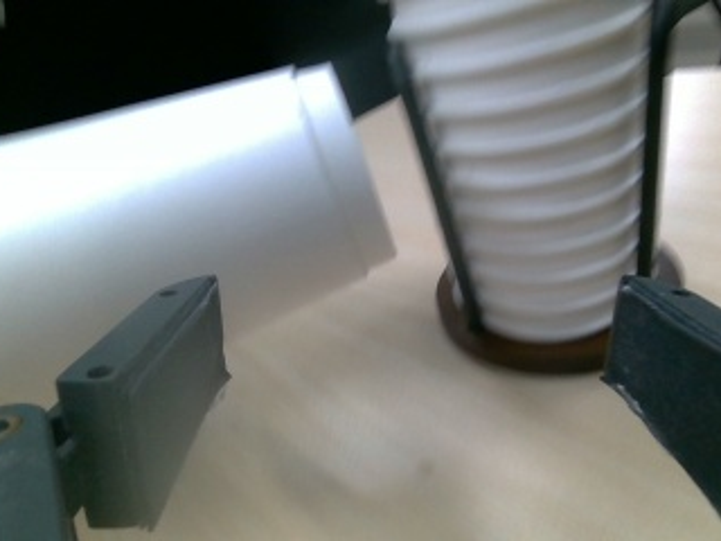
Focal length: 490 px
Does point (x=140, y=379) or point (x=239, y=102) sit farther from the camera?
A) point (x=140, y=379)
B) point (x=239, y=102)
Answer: B)
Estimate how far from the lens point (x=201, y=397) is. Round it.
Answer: 3 in
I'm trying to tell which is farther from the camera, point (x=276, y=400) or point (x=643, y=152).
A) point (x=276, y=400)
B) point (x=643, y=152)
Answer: A)
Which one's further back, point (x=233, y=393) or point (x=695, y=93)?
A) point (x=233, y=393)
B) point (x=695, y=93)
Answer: B)
